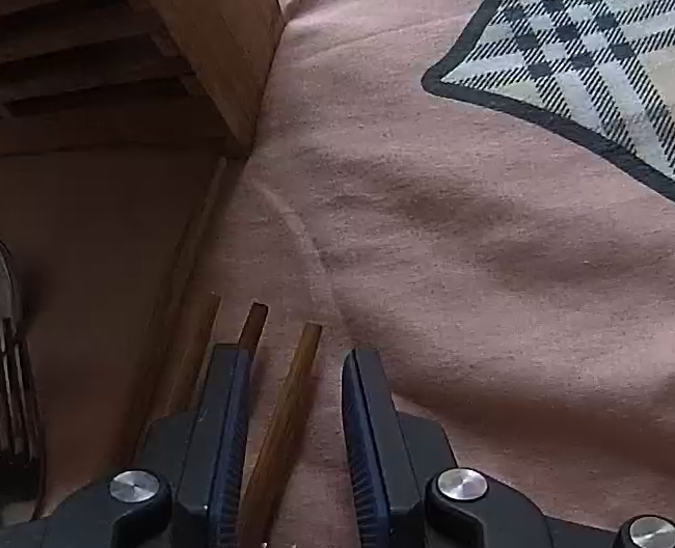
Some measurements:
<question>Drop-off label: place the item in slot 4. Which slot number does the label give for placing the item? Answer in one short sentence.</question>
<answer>The label says slot 4.</answer>
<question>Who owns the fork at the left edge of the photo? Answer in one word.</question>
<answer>Unknown</answer>
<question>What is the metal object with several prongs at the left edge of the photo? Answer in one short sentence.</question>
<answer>It is a fork.</answer>
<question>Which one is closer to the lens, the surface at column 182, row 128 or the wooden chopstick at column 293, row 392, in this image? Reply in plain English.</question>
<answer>The wooden chopstick at column 293, row 392.</answer>
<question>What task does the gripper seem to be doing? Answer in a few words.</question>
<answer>Picking up a thin wooden stick</answer>
